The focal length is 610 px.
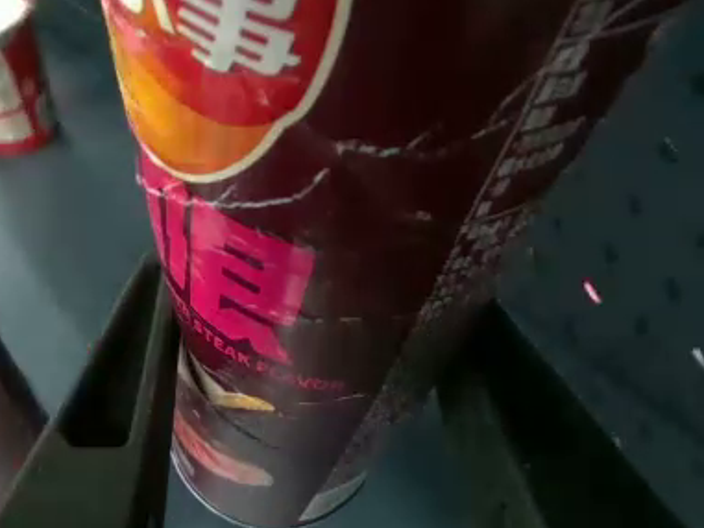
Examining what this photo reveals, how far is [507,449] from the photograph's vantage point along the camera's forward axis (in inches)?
3.41

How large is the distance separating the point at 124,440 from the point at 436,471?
0.256 meters

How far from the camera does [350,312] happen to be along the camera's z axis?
77 mm

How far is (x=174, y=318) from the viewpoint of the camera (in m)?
0.102

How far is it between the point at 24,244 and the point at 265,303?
408mm

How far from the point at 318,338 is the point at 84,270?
1.201 ft

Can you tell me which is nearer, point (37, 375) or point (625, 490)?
point (625, 490)

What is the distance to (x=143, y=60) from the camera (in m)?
0.059

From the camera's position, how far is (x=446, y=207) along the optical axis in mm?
65

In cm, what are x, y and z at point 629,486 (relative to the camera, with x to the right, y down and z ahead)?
(3.5, 2.9, 8.2)

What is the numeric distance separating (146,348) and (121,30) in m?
0.053

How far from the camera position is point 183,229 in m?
0.074

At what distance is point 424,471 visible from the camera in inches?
12.33

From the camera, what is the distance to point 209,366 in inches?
3.69

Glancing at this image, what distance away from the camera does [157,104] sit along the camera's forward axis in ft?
0.202

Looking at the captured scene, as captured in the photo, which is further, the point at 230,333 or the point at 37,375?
the point at 37,375

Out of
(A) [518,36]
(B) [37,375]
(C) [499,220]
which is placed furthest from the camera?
(B) [37,375]

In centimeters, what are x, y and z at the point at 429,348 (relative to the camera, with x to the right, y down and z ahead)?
(1.1, 1.2, 9.0)

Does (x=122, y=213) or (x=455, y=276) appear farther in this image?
(x=122, y=213)

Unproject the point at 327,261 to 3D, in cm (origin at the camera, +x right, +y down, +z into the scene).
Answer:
(-0.3, 0.0, 6.9)

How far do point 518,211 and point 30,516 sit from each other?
0.221 ft

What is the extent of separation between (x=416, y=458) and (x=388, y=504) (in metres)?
0.029

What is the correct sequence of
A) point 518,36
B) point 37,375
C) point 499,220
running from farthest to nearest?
point 37,375 > point 499,220 > point 518,36
